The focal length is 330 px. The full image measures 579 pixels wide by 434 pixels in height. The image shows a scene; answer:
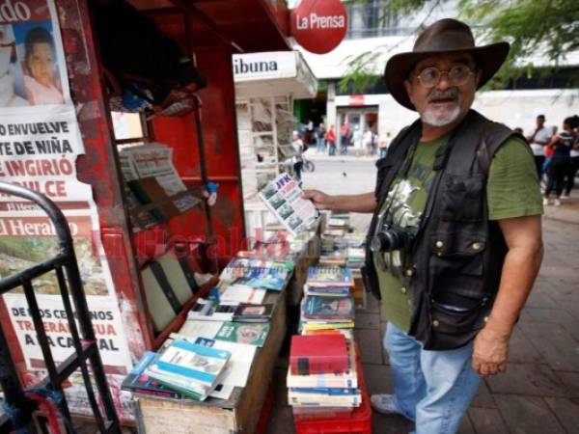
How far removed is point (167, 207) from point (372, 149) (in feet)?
66.4

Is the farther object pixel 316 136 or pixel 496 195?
pixel 316 136

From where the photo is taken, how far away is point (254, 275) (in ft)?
8.40

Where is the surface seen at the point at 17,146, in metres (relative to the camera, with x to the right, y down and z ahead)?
(-1.20, -0.31, 1.47)

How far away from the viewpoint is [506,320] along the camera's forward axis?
124cm

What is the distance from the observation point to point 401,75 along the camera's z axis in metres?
1.61

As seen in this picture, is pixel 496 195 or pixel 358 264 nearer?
pixel 496 195

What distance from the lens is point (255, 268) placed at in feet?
8.73

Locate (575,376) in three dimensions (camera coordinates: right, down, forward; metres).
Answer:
(2.11, 1.18, 2.44)

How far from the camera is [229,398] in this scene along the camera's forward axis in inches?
58.3

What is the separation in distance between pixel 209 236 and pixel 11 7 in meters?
1.74

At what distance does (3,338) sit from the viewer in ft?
2.71

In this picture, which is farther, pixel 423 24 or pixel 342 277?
pixel 423 24

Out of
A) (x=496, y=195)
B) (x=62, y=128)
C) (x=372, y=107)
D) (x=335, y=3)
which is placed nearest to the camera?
(x=496, y=195)

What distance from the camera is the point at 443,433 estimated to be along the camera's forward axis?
160cm

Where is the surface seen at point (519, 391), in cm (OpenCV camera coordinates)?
(161, 122, 232)

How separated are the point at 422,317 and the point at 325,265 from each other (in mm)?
2060

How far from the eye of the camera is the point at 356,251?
148 inches

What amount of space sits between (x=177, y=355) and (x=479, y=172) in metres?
1.56

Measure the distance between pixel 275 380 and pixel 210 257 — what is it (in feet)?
3.65

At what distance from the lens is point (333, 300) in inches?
94.7

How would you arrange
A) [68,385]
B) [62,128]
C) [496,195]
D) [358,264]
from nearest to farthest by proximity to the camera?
[496,195] < [62,128] < [68,385] < [358,264]

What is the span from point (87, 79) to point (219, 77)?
1591 millimetres
